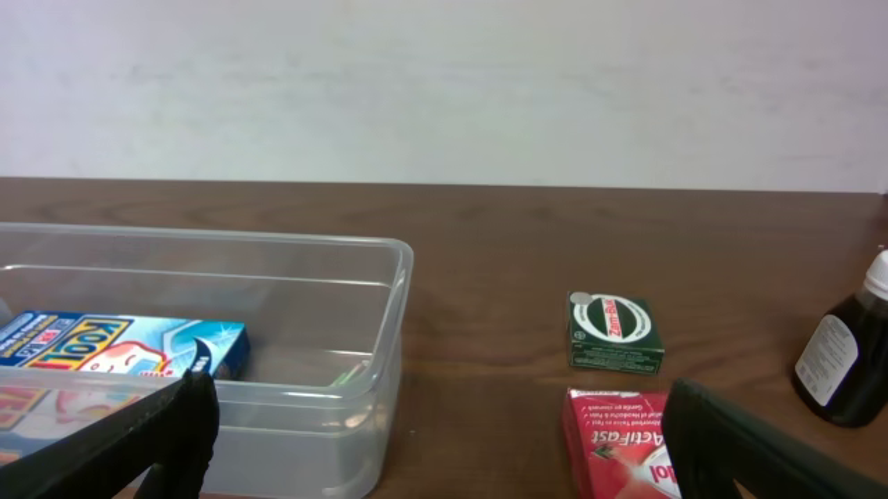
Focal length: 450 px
Question: Turning the photo upside down by flipping it top to bottom, on which side would the bottle at column 840, row 376 appear, right or left?
(A) left
(B) right
Answer: B

Question: If this image loads line by line from the top down, which of the bottle at column 840, row 376 or the white cap at column 877, row 275 appears on screen first?
(A) the white cap
(B) the bottle
Answer: A

Question: If this photo were flipped top to bottom, which half would the bottle at column 840, row 376 appear in, right or left?
(A) left
(B) right
Answer: B

